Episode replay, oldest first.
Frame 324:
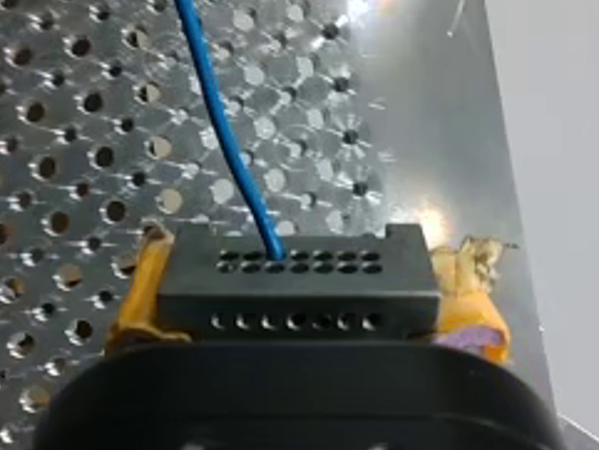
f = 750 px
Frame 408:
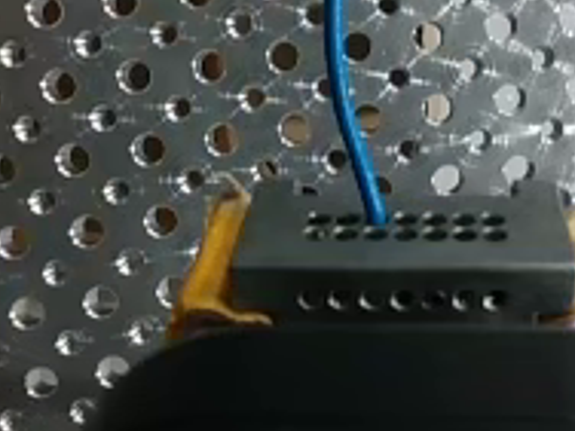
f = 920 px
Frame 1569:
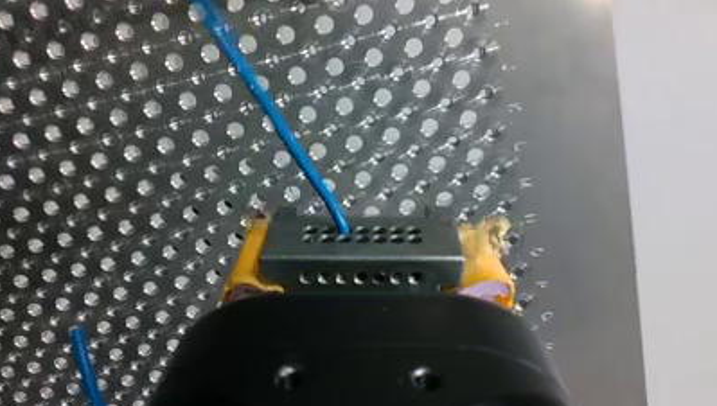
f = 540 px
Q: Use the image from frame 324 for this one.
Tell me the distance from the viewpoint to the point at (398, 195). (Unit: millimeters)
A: 302
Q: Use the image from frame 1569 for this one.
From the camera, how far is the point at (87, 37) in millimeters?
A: 284
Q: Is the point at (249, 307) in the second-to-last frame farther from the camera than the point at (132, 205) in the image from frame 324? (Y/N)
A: N.
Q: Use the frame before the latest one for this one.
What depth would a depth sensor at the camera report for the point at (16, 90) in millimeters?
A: 275
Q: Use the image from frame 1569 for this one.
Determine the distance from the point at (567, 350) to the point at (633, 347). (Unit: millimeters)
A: 40
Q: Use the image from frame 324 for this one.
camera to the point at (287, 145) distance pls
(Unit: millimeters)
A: 294
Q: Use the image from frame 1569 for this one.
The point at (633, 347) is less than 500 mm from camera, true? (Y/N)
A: Y.
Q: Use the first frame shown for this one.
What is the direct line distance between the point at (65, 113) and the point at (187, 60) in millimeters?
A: 50
